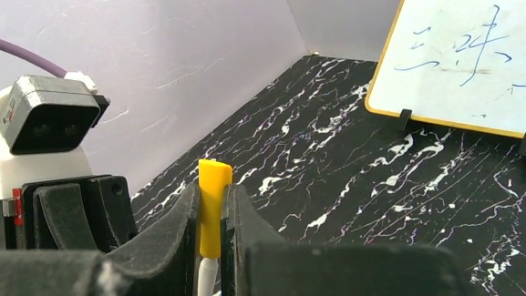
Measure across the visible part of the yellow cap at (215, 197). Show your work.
Real span: about 4.1 cm
Edge pixels: (215, 161), (215, 258)
Span in pixels = 258 - 161 = 97 px
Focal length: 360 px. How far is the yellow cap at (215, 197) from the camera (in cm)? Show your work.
Depth = focal length * real span / span in pixels = 360 * 4.1 / 97 = 15.2 cm
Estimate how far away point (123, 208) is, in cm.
22.2
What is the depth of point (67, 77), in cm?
22.1
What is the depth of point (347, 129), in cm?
58.7
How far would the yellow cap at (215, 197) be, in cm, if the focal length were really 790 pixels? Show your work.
Depth = focal length * real span / span in pixels = 790 * 4.1 / 97 = 33.4 cm
